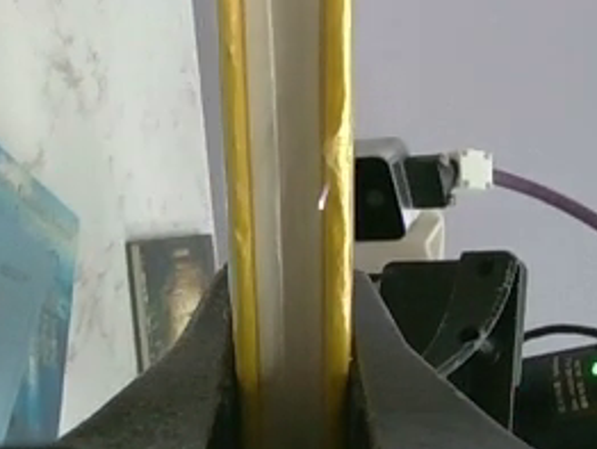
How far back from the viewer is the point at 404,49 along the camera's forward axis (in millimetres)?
908

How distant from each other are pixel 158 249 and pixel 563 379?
45.5cm

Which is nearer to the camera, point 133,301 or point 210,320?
point 210,320

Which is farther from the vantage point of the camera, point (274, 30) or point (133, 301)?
point (133, 301)

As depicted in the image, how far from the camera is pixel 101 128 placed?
0.731 meters

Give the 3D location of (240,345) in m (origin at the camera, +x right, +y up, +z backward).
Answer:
(-0.006, -0.013, -0.099)

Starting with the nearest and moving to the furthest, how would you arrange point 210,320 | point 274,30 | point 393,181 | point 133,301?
point 274,30, point 210,320, point 393,181, point 133,301

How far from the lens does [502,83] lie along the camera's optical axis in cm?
88.1

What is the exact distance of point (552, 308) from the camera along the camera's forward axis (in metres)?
0.879

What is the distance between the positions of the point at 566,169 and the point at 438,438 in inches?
32.50

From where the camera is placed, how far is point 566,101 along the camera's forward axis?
863 mm

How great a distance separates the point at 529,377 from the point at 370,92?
561 mm

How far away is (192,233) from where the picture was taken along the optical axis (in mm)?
845

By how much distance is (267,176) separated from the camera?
0.303 ft

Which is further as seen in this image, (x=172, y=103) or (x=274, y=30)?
(x=172, y=103)

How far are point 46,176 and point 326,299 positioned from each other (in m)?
0.584

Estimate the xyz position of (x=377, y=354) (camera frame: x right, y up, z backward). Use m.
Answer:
(0.009, -0.015, -0.106)

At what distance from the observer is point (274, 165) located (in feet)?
0.301

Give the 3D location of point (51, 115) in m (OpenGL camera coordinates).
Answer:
(-0.184, 0.082, -0.663)

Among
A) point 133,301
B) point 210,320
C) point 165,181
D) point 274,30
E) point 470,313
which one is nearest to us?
point 274,30

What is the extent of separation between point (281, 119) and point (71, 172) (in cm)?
61.4

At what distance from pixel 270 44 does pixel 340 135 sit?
0.039 ft

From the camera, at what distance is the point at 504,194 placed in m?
0.887
